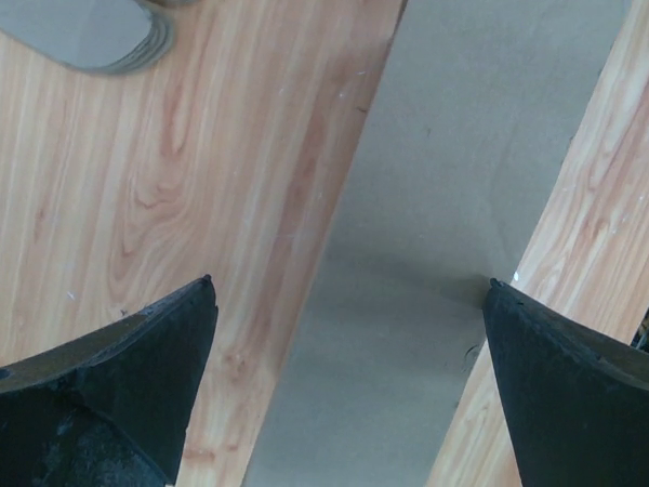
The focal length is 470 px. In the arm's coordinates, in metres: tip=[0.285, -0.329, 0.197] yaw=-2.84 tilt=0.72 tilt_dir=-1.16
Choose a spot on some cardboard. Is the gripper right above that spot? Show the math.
Cardboard: pixel (506, 33)
Where the gripper would land: (350, 286)
Gap right in the image ≈ 0.043 m
Gap up in the image ≈ 0.077 m
Image right, in the arm's axes = (cos(yaw), sin(yaw)) = (cos(-2.84), sin(-2.84)) = (-0.955, -0.297)
Image up, in the arm's axes = (-sin(yaw), cos(yaw)) = (0.297, -0.955)
Move = gap right * image right + gap up * image up = 0.043 * (-0.955, -0.297) + 0.077 * (0.297, -0.955) = (-0.018, -0.086) m
New position = tip + move = (0.285, -0.329) + (-0.018, -0.086) = (0.267, -0.415) m
Distance to move = sqrt((-0.018)^2 + (-0.086)^2) = 0.088 m
Lined up (within 0.02 m)? 0.088 >= 0.02, so no
